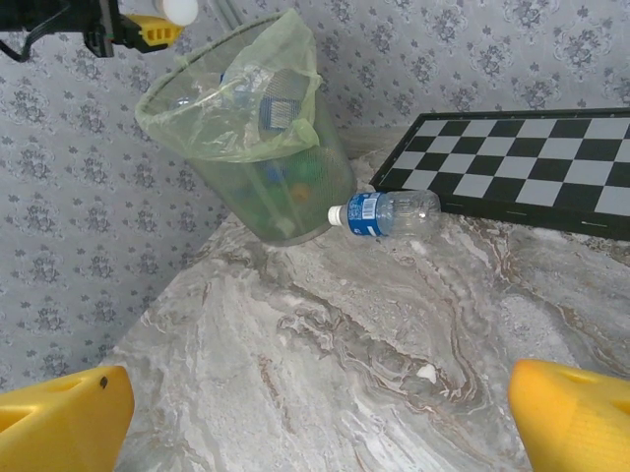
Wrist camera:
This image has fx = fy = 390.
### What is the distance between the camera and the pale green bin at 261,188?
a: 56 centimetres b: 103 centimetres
a: 56 centimetres

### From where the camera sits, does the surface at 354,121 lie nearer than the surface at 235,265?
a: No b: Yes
a: No

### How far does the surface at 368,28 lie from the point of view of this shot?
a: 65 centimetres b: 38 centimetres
a: 65 centimetres

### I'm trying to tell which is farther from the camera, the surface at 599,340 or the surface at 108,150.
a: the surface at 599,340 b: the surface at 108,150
b: the surface at 108,150

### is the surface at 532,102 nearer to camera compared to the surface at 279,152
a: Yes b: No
b: No

